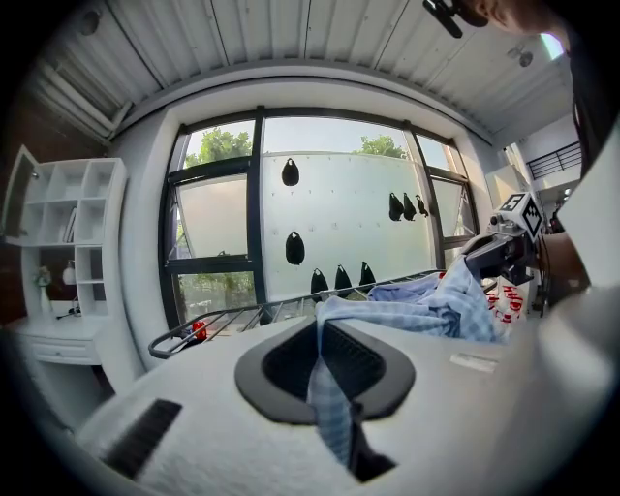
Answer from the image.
<question>I'm checking: the point at (318, 118) further than 0.7 meters from the camera? Answer yes or no.</question>
<answer>yes</answer>
<question>Give an estimate of the distance between the point at (318, 118) and the point at (350, 163).</question>
<answer>about 0.63 meters</answer>
<question>What distance separates the point at (223, 198) from the point at (413, 203)?</question>
<answer>about 1.82 meters</answer>
<question>How far away from the viewer does the point at (437, 201) sit?</question>
<answer>about 1.33 meters</answer>
